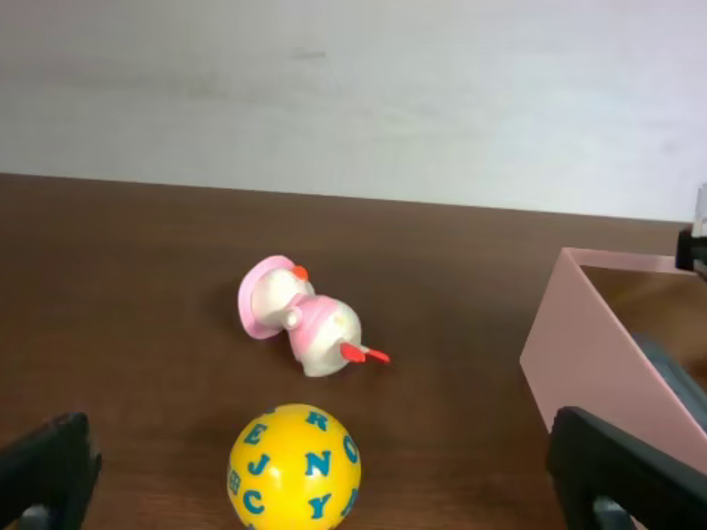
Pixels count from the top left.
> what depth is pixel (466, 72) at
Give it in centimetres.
56 centimetres.
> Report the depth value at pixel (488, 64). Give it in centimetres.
55 centimetres.
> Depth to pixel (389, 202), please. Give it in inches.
24 inches.
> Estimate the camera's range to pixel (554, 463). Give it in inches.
4 inches.
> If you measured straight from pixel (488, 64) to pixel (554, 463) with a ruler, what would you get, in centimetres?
54 centimetres.
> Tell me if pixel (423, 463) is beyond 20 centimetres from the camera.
Yep.
